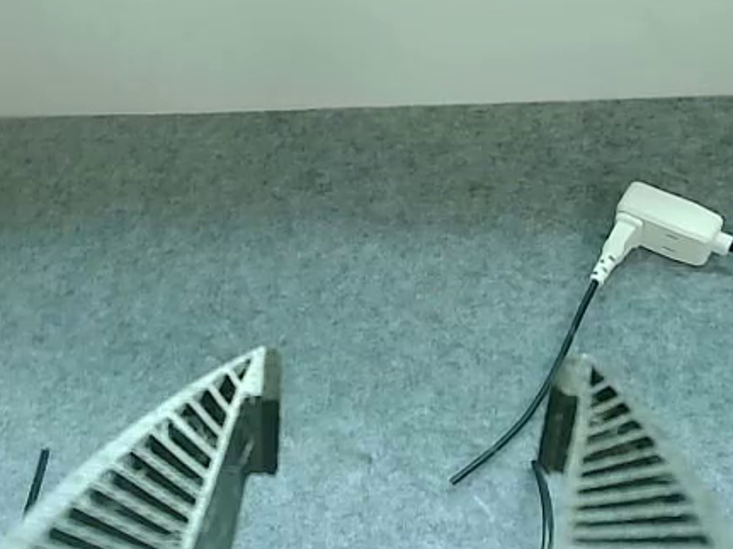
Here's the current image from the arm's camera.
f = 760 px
From the camera, how far is pixel [471, 473]? It's roughly 37.5 cm from the lens.
From the camera, how far is pixel [274, 90]? It's roughly 51.9 cm from the lens.
From the camera, how far is pixel [346, 532]? It's roughly 37.2 cm from the lens.
From the camera, how far is pixel [94, 306]? It's roughly 47.7 cm from the lens.
From the camera, how far is pixel [650, 264]? It's roughly 41.2 cm from the lens.
From the camera, how far is pixel [9, 328]? It's roughly 48.2 cm from the lens.
Give me the direct distance from pixel [94, 306] to pixel [471, 473]. It comes to 25.4 cm.
Give the depth of pixel [113, 162] relative to the camera. Its depth is about 54.5 cm.
